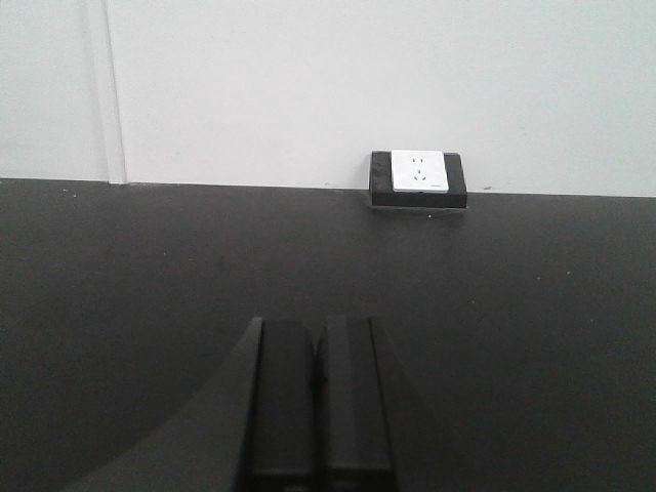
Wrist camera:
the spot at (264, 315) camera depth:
0.48 meters.
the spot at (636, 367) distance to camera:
0.42 meters.
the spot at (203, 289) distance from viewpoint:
0.52 meters.
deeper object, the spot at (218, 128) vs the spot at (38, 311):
The spot at (218, 128).
